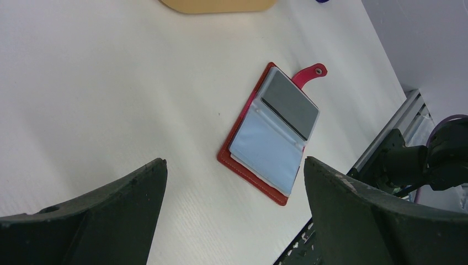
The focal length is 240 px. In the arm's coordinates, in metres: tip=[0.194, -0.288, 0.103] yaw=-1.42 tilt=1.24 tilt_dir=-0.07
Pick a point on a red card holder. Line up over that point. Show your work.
Red card holder: pixel (315, 71)
Going straight down, the gripper lands at: (183, 177)
Offset right in the picture ~ 0.166 m
Offset up in the picture ~ 0.149 m
Picture right, in the arm's axes = (cos(yaw), sin(yaw)) = (cos(-1.42), sin(-1.42)) = (0.150, -0.989)
Picture up, in the arm's axes = (-sin(yaw), cos(yaw)) = (0.989, 0.150)
Move = offset right * picture right + offset up * picture up = 0.166 * (0.150, -0.989) + 0.149 * (0.989, 0.150) = (0.172, -0.142) m
New position = tip + move = (0.194, -0.288) + (0.172, -0.142) = (0.366, -0.430) m
Length of the move = sqrt(0.172**2 + (-0.142)**2) = 0.223 m
Lined up before the move (within 0.02 m)? 0.223 >= 0.02, so no
